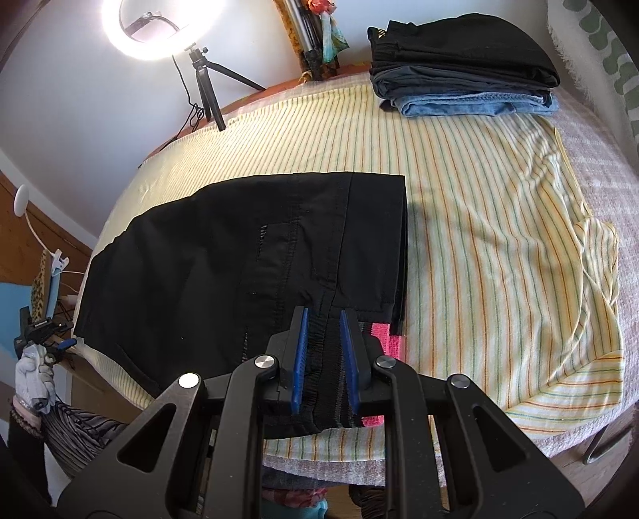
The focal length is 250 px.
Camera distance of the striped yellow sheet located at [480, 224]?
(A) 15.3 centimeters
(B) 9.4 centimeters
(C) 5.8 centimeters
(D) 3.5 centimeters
A
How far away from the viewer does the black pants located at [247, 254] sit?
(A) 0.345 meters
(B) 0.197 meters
B
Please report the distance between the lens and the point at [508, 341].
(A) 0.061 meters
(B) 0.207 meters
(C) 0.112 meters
C
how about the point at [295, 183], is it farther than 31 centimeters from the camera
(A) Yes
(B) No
B
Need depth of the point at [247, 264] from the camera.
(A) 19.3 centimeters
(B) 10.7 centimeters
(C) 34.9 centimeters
A
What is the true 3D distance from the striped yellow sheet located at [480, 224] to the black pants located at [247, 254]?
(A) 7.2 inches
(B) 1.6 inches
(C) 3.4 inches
A
